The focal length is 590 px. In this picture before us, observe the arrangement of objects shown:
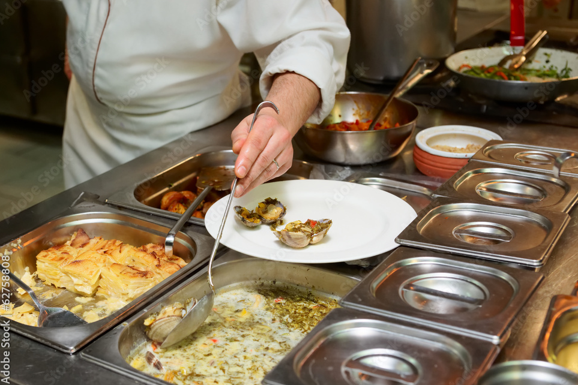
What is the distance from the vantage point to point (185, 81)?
1.63 m

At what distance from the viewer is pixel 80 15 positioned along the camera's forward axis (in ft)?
5.30

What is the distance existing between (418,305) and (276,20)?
2.74ft

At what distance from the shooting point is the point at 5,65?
4223 mm

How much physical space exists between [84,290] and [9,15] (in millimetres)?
3532

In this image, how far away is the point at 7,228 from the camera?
1.22m

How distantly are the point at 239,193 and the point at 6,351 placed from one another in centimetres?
48

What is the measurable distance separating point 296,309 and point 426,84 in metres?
1.27

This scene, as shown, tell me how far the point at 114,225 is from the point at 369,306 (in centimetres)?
68

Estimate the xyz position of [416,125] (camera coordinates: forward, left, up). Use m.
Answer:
(1.79, -0.39, 0.20)

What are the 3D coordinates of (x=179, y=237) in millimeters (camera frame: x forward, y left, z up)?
(1218, 228, -94)

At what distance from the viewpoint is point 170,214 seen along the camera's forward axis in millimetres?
1281

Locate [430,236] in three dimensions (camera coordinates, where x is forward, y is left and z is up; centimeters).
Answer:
(104, -25, -8)

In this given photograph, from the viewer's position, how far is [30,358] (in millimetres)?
863

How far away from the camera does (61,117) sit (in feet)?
13.8

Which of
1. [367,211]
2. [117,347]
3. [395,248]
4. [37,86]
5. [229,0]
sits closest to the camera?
[117,347]

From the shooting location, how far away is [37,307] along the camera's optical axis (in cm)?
107

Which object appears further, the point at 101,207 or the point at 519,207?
the point at 101,207

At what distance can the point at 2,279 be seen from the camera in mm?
1118

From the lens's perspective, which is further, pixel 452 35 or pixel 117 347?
pixel 452 35

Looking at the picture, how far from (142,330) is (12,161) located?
363cm

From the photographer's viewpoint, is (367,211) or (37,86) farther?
(37,86)

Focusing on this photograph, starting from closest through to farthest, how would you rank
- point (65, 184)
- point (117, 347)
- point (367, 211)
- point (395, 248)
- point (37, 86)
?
point (117, 347), point (395, 248), point (367, 211), point (65, 184), point (37, 86)
